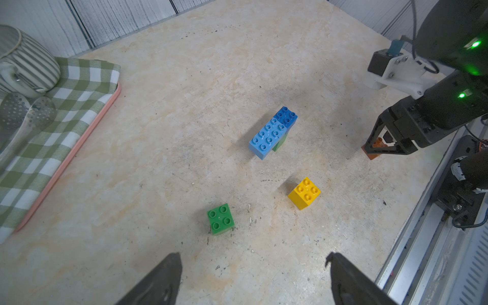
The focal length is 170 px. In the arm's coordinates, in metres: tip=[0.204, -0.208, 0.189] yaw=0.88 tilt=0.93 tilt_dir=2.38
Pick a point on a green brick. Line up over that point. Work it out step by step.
Green brick: at (219, 215)
Spot straight below the gripper: (238, 254)
Error right in the image ~ -0.030 m
Error up in the image ~ 0.045 m
Image right, in the arm's axes = (cos(yaw), sin(yaw)) = (cos(0.88), sin(0.88)) = (0.637, 0.771)
Image up, in the arm's axes = (-sin(yaw), cos(yaw)) = (-0.771, 0.637)
Move = error right * image right + error up * image up = -0.030 * (0.637, 0.771) + 0.045 * (-0.771, 0.637) = (-0.054, 0.006) m
New position = tip + move = (0.204, -0.208) + (-0.054, 0.006) = (0.150, -0.202) m
Length of the move = sqrt((-0.054)**2 + 0.006**2) = 0.054 m
Lined up to begin with (within 0.02 m)? 0.054 >= 0.02, so no
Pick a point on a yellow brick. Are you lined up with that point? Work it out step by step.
Yellow brick: at (304, 194)
Spot straight below the gripper: (238, 254)
Error right in the image ~ 0.097 m
Error up in the image ~ 0.076 m
Image right, in the arm's axes = (cos(yaw), sin(yaw)) = (cos(0.88), sin(0.88)) = (0.637, 0.771)
Image up, in the arm's axes = (-sin(yaw), cos(yaw)) = (-0.771, 0.637)
Move = error right * image right + error up * image up = 0.097 * (0.637, 0.771) + 0.076 * (-0.771, 0.637) = (0.003, 0.123) m
New position = tip + move = (0.204, -0.208) + (0.003, 0.123) = (0.207, -0.085) m
Length of the move = sqrt(0.003**2 + 0.123**2) = 0.123 m
Lined up (within 0.02 m)? 0.123 >= 0.02, so no
